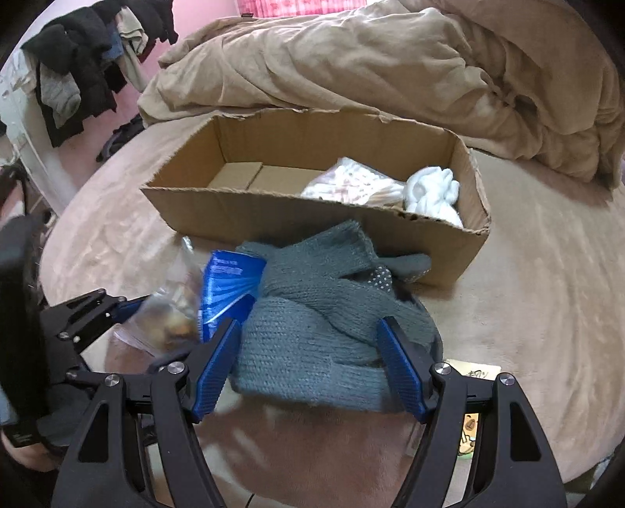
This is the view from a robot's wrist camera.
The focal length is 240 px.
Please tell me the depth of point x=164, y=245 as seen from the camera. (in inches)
8 inches or so.

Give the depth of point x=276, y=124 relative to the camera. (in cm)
I'd say 22 centimeters.

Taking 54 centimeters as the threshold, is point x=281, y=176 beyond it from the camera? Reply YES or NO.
NO

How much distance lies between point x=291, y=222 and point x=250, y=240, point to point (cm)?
Close to 5 centimeters.

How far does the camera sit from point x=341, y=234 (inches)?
About 5 inches from the camera.

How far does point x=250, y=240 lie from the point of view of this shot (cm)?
Close to 18 centimeters.

